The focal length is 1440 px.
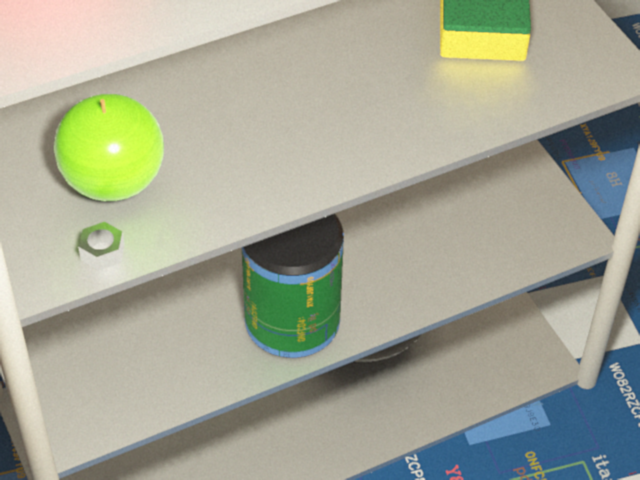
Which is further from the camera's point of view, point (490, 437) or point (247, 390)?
point (490, 437)

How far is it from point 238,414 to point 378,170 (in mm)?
388

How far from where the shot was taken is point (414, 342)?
1.33 metres

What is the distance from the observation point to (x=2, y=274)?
836 millimetres

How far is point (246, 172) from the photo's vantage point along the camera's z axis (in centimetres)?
96.6

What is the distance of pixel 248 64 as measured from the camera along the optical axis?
40.64 inches

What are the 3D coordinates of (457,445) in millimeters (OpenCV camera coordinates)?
(122, 182, 1272)

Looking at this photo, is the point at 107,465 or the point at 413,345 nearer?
the point at 107,465

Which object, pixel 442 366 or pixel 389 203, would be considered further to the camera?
pixel 442 366

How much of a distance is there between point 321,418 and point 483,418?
14.4 cm

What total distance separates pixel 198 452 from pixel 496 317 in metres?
0.31

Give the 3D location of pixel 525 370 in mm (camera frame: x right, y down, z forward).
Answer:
(188, 119, 1315)

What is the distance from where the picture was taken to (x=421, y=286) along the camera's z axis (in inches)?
44.91

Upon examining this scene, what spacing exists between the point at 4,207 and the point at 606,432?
1.986ft

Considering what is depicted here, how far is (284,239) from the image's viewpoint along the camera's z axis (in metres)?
1.03

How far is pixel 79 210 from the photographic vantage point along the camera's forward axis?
942 millimetres

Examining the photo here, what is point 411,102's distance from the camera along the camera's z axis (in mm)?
1010

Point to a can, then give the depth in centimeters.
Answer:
(294,288), 102.3 centimeters
